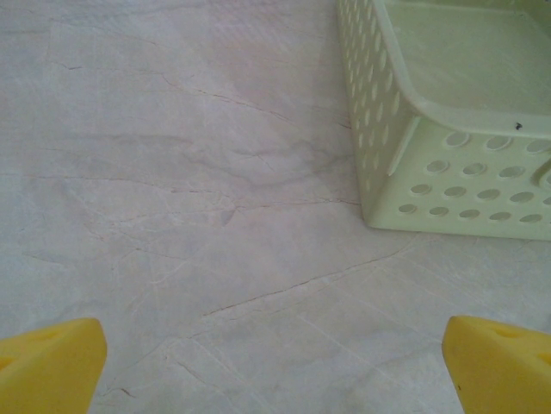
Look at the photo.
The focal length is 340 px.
1. Give me the depth of pixel (216,316).
1: 148 mm
2: 81 mm
3: 44 mm
1
2. Give me the depth of pixel (401,106).
1: 28 mm
2: 58 mm
3: 121 mm
3
3. Give me the depth of pixel (143,159).
1: 198 mm
2: 404 mm
3: 822 mm
4: 1672 mm
1
4. Give me the depth of pixel (108,275).
1: 156 mm
2: 235 mm
3: 104 mm
1
5. Give me the depth of pixel (51,112).
1: 334 mm
2: 509 mm
3: 219 mm
3
